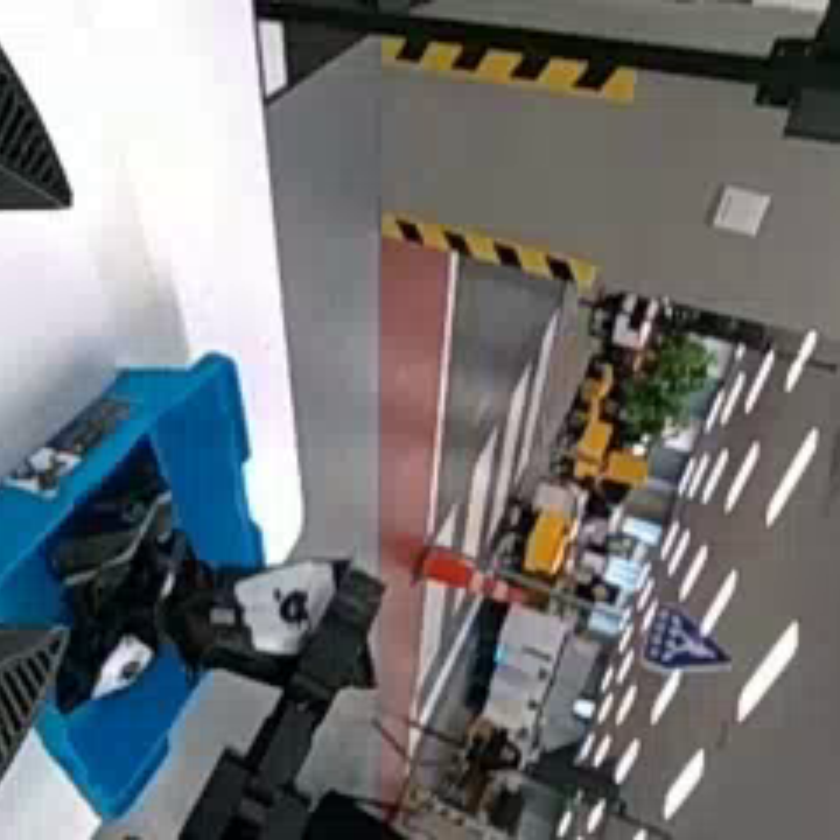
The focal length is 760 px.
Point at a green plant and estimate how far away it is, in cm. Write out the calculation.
Position in the image: (656, 393)
Opposite edges: (644, 374), (687, 410)
Span in the image = √((687 − 644)² + (410 − 374)²) = 56 px
Physical span ≈ 78.9 cm
Distance from the camera = focal length × physical span / span in the image = 760 × 78.9 / 56 = 1070.8 cm
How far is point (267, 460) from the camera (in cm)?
80.2
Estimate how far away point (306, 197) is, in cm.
227.6
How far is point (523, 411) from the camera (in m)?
7.03
